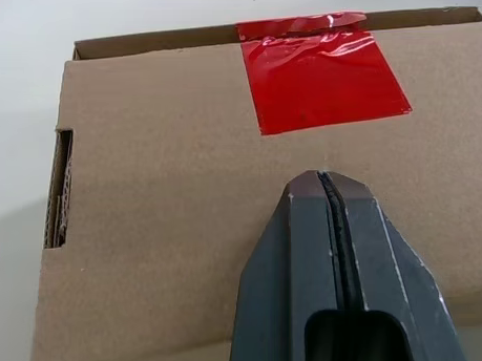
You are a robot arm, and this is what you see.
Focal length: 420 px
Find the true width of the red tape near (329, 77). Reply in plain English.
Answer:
Looks like 0.044 m.
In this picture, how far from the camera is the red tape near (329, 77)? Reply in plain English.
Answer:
About 0.126 m.
